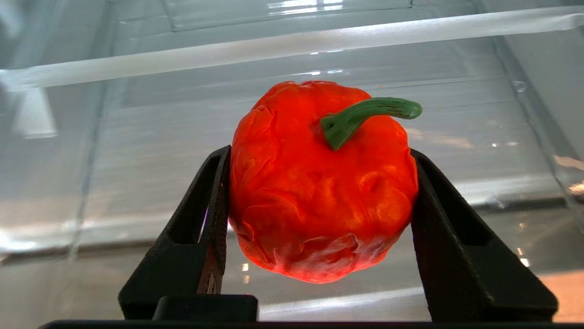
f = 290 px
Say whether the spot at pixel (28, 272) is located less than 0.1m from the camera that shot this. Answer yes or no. no
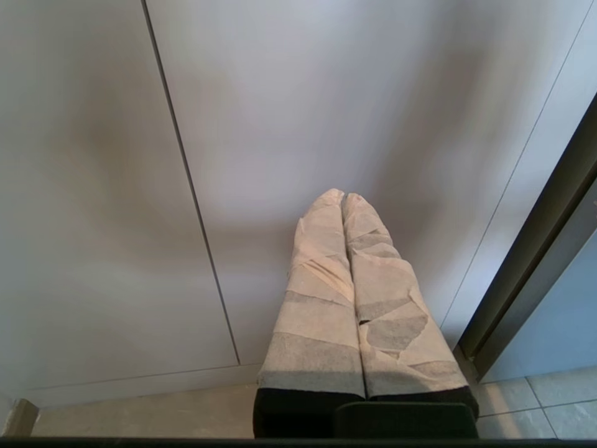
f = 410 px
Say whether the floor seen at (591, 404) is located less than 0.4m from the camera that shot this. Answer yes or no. no
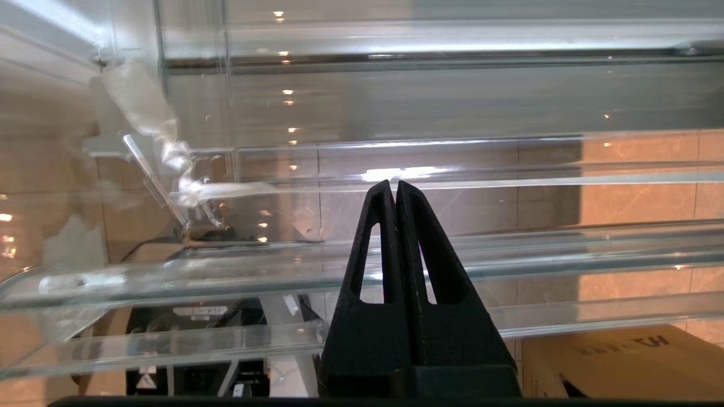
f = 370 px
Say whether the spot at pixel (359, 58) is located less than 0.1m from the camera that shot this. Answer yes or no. no
